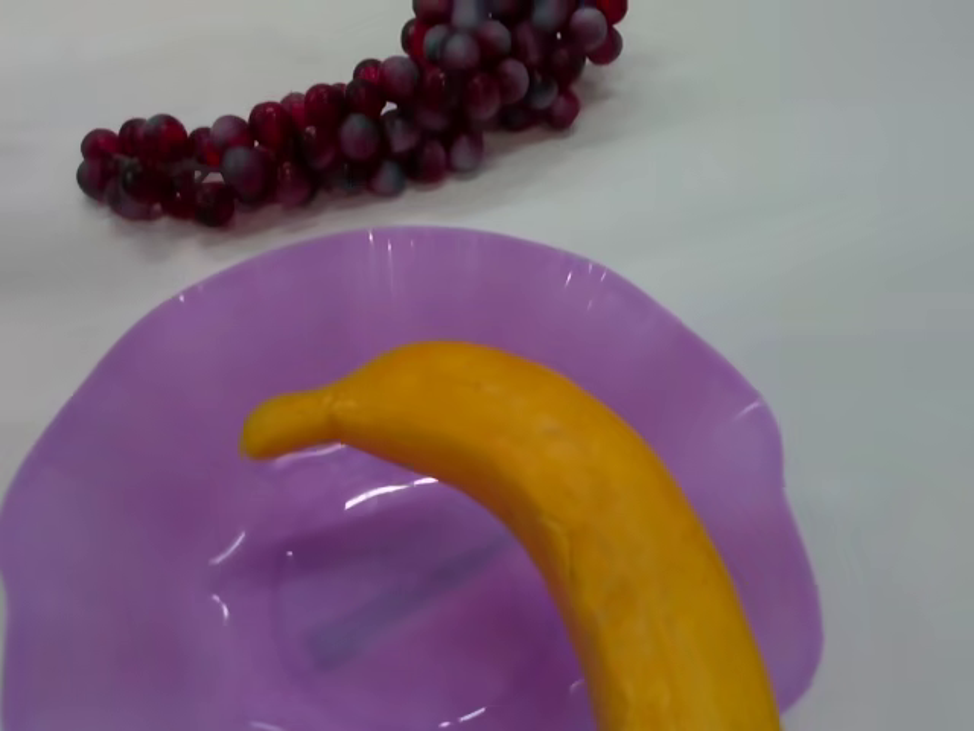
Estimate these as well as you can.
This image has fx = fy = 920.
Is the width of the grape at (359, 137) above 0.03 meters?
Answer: no
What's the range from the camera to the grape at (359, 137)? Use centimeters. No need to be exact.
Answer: 40 centimeters
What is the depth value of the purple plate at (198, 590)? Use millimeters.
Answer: 282 millimeters
